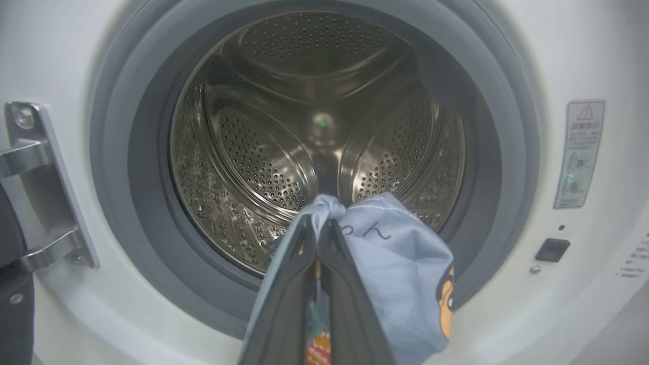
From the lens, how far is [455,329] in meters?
0.23

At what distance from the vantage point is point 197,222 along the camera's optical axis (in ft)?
0.90

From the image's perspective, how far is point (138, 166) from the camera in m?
0.17

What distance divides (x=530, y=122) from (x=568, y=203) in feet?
0.26

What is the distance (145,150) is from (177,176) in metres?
0.08

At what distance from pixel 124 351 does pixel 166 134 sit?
0.21m

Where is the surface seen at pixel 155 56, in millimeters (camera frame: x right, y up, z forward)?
(-89, 64, 130)

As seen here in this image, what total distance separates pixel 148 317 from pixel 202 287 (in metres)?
0.05

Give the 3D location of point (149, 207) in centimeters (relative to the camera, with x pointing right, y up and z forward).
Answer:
(-13.7, -2.6, 19.5)

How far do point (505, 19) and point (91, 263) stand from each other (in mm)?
324

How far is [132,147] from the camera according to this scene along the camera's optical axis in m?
0.16

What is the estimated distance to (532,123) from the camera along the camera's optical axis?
147 millimetres

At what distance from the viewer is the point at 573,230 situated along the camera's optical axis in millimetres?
184

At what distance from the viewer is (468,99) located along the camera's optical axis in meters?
0.17

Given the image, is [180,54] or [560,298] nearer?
[180,54]

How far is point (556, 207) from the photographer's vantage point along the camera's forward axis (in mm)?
175

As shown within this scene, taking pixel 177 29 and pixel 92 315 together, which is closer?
pixel 177 29

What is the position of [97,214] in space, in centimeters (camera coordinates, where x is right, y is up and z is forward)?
(-16.1, -2.9, 17.2)

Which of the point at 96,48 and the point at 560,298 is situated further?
the point at 560,298

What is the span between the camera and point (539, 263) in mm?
197

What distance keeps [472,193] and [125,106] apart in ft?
0.84
